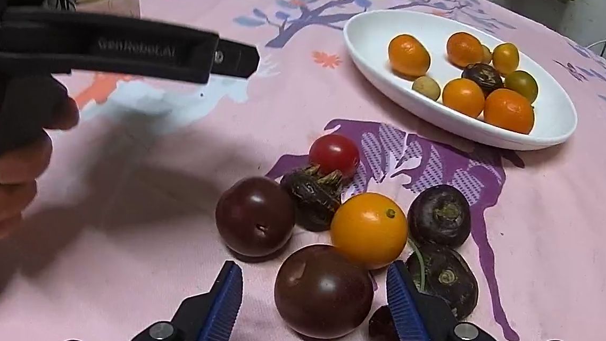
**Question:** So how far is the dark purple tomato at (323,294) from the plate at (367,35)? Spell it out.
**Answer:** Twelve inches

**Question:** Now determine: the dark purple tomato at (323,294) or the plate at (367,35), which is farther from the camera?
**Answer:** The plate

**Question:** With the gripper opened to 3 inches, will the dark purple tomato at (323,294) fit between the fingers? Write 1 for yes and 0 for no.
**Answer:** 1

